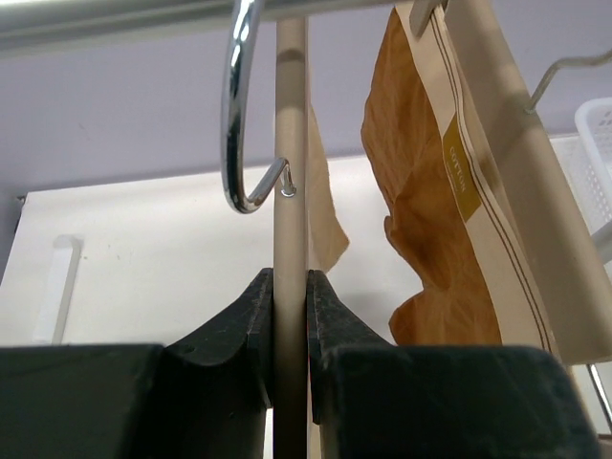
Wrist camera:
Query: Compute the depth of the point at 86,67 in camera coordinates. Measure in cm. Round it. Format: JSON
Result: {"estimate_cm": 44}
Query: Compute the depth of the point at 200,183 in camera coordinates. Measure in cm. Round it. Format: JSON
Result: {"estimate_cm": 61}
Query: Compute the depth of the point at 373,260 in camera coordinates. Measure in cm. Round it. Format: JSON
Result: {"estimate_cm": 53}
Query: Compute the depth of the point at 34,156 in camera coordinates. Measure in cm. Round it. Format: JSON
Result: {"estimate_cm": 56}
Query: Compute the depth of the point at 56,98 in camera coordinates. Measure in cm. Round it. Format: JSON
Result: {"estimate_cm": 47}
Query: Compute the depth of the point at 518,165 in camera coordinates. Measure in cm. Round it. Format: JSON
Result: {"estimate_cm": 15}
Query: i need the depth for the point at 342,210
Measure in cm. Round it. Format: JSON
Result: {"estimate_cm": 57}
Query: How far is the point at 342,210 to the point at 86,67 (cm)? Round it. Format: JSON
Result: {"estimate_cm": 38}
